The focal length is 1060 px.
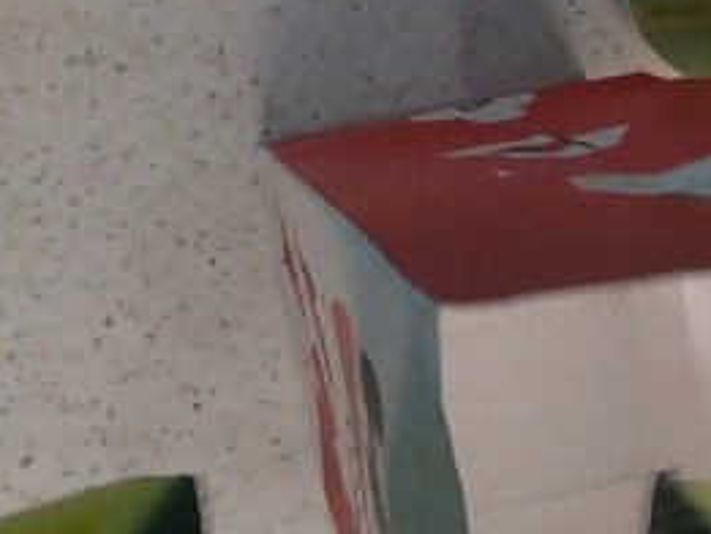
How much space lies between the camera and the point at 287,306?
34.3 cm

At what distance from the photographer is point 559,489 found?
0.363 metres

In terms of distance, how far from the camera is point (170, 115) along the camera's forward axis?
0.331m

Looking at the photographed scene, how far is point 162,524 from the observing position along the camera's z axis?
8.3 centimetres

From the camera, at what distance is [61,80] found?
0.326 meters

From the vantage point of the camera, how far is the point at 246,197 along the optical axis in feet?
1.107

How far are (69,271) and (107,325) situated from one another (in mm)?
21

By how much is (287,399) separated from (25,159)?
111mm

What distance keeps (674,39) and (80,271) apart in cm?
19.6

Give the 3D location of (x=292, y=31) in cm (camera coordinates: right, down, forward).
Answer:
(-2.0, -7.5, 33.2)

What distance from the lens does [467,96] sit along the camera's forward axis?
34.2 centimetres

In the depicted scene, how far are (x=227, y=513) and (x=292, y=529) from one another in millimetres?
22

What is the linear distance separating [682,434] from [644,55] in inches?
5.10

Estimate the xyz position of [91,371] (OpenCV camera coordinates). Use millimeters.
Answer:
(-82, 32, 340)

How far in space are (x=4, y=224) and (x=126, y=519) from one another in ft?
0.866

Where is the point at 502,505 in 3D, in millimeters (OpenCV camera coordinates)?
(49, 78, 362)

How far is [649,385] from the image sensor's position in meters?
0.362

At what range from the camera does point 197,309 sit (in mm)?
341
